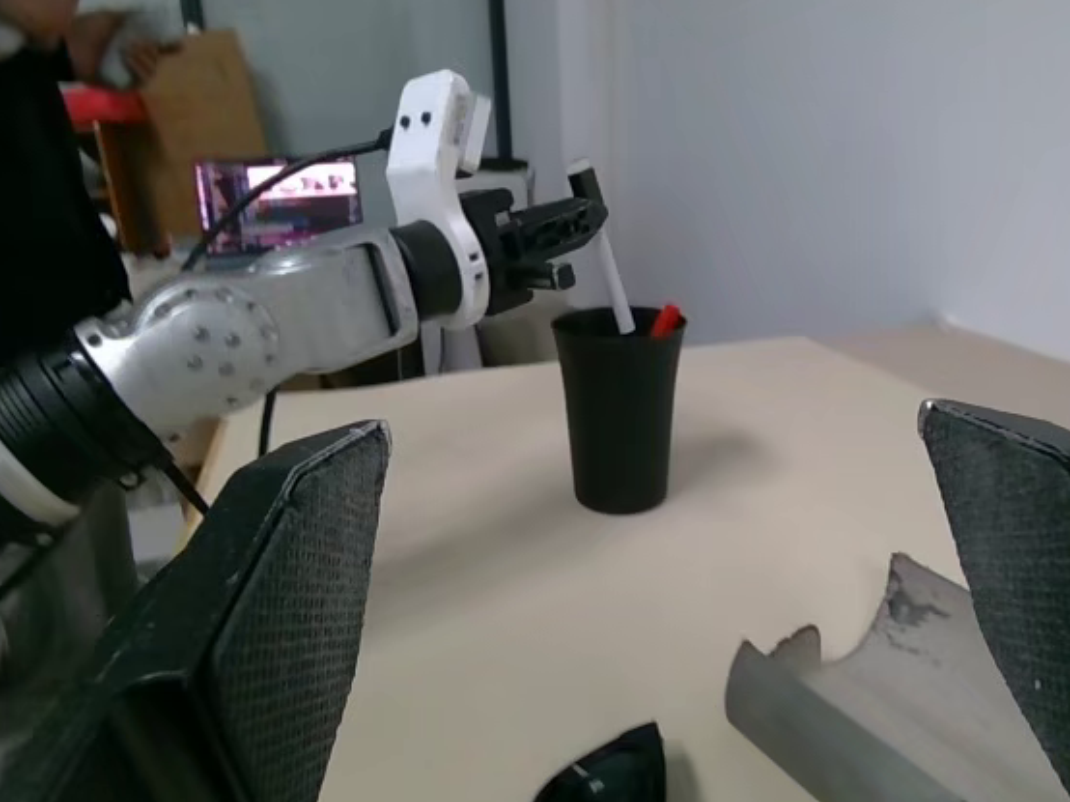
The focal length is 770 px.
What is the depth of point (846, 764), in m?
0.254
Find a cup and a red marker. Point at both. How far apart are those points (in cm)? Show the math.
Cup: at (603, 460), depth ≈ 45.3 cm
Red marker: at (669, 319), depth ≈ 45.8 cm
Offset in the image plane ≈ 9.3 cm
Depth offset = 45.8 - 45.3 = 0.5 cm
Straight-line distance = √(offset in the image plane² + depth offset²) = √(9.3² + 0.5²) = 9.3 cm
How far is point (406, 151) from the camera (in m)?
0.367
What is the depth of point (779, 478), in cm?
50.5
